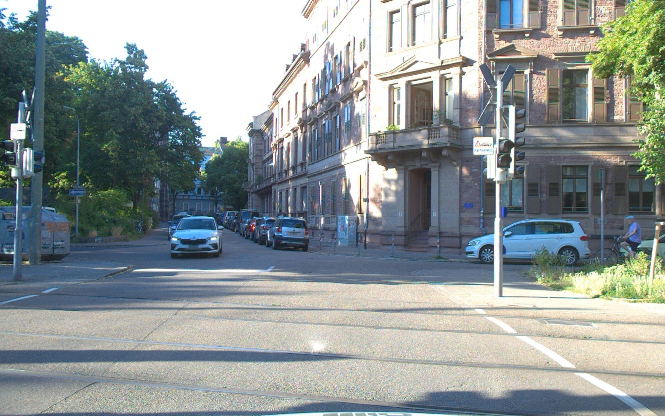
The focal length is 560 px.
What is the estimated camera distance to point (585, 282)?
12.6 meters

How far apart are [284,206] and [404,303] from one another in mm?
42470

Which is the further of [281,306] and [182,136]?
[182,136]

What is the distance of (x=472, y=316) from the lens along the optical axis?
874 cm

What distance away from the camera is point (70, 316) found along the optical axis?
27.0 feet

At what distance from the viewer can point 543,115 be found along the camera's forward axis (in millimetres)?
24552

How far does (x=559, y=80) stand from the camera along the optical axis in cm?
2437

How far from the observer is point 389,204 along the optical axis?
28.1 meters

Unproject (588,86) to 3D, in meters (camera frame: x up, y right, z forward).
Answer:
(4.88, 10.87, 24.25)

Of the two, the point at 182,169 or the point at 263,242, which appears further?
the point at 182,169

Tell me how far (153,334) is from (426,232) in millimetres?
22108

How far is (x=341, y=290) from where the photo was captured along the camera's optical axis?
11.8 m

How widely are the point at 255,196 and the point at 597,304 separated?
6736cm

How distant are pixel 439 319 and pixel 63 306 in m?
6.21

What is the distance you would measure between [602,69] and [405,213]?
12.0 m

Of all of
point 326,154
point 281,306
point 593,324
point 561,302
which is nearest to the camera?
point 593,324

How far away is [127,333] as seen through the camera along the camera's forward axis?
7.13m

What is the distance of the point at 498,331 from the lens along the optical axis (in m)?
7.69

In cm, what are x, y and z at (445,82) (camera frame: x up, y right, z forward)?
(550, 513, 2654)

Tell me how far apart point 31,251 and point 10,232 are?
1.22m

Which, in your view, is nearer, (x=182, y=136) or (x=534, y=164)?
(x=534, y=164)

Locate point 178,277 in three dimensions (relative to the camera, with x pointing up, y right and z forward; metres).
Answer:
(-1.76, -4.08, 14.27)

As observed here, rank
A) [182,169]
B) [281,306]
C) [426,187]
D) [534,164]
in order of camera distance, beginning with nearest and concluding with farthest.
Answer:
[281,306] < [534,164] < [426,187] < [182,169]
